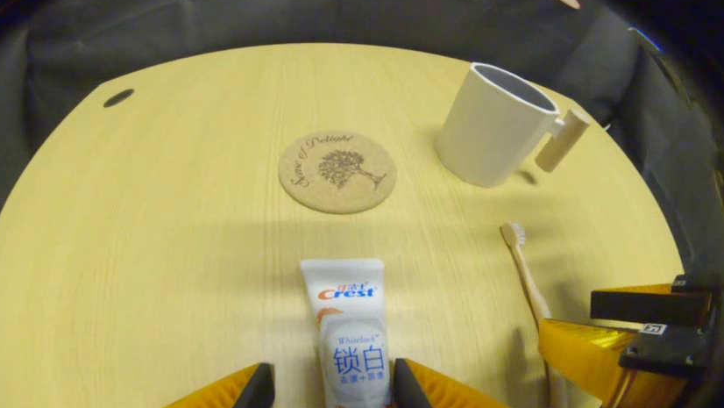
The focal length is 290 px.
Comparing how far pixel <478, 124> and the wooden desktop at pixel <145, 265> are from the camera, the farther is pixel <478, 124>.
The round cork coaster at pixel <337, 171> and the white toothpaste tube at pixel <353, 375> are 15.6 cm apart.
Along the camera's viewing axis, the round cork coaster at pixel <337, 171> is 20.8 cm out.
